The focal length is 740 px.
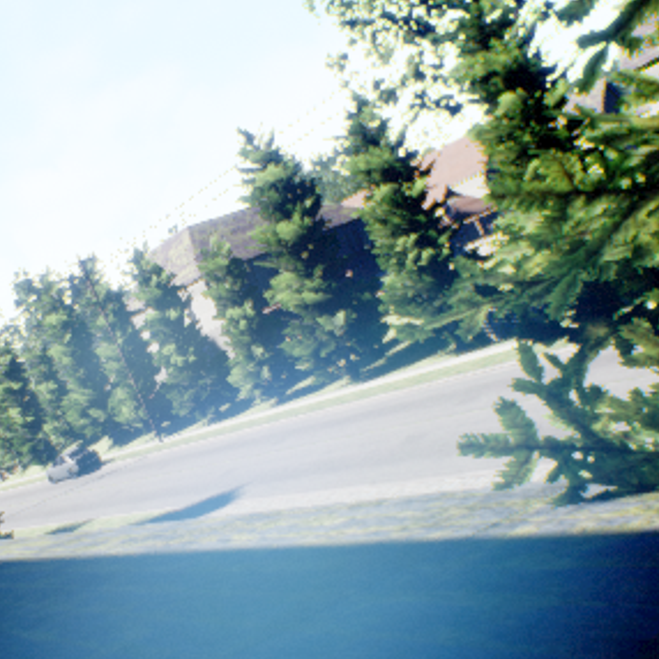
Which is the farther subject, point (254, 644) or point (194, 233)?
point (194, 233)

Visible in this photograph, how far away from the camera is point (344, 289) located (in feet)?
114

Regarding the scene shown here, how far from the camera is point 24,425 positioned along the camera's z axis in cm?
5545

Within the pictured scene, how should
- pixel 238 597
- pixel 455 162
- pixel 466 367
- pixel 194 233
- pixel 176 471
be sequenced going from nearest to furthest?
pixel 238 597
pixel 466 367
pixel 176 471
pixel 194 233
pixel 455 162

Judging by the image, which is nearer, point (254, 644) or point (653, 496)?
point (254, 644)

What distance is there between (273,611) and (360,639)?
2.25 ft

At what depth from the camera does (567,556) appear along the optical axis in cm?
303

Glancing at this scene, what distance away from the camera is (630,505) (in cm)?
367

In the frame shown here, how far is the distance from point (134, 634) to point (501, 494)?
8.11ft

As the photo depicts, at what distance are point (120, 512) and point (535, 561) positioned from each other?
25.0 metres

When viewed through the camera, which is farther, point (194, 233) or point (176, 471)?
point (194, 233)

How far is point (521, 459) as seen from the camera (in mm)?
3869

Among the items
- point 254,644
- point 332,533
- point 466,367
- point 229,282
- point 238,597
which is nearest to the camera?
point 254,644

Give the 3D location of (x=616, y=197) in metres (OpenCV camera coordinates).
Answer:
(1.34, -0.62, 4.03)

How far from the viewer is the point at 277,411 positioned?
114ft

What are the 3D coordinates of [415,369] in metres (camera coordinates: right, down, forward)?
(3.22, 1.66, 30.52)

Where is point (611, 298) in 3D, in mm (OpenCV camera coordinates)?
(1597, -160, 4811)

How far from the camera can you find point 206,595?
3669mm

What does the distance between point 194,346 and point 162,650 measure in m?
40.3

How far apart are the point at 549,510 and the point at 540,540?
607 millimetres

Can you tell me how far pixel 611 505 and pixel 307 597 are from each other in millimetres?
1530

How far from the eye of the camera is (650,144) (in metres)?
4.13

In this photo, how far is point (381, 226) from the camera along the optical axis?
2993cm
